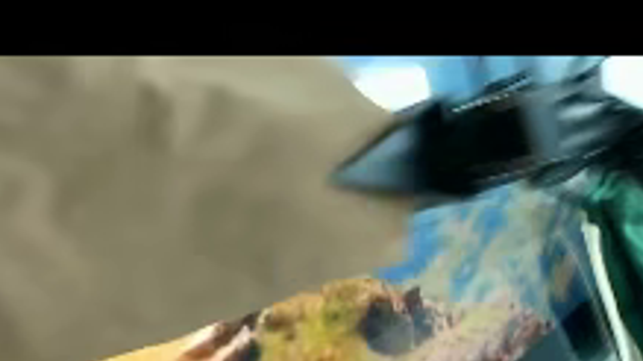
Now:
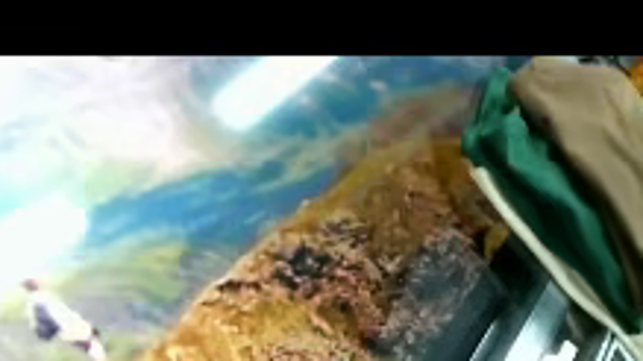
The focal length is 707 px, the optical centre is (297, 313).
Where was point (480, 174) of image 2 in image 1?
[591, 231]
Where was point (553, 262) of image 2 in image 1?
[623, 336]
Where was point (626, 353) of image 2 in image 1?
out of view
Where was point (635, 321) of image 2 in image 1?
out of view
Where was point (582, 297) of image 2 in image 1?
out of view
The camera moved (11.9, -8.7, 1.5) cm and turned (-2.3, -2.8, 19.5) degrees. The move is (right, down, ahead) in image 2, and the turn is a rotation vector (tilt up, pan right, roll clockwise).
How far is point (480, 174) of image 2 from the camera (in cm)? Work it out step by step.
Match in image 1: (591, 231)
Lens distortion: small
Corrected for the turn = (591, 231) rotated by (2.3, 2.8, -19.5) degrees = (584, 98)
Parallax in x = 584 - 480 = 104 px
Pixels from centre = 584 - 297 = 287 px
Depth = (focal length * move right - pixels from centre * move ahead) / parallax = (707 * 11.9 - 287 * 1.5) / 104 = (8413.3 - 430.5) / 104 = 7982.8 / 104 = 76.8 cm
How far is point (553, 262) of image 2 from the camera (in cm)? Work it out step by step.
Match in image 1: (623, 336)
Lens distortion: small
Corrected for the turn = (623, 336) rotated by (2.3, 2.8, -19.5) degrees = (650, 189)
Parallax in x = 650 - 553 = 97 px
Pixels from centre = 650 - 297 = 353 px
Depth = (focal length * move right - pixels from centre * move ahead) / parallax = (707 * 11.9 - 353 * 1.5) / 97 = (8413.3 - 529.5) / 97 = 7883.8 / 97 = 81.3 cm
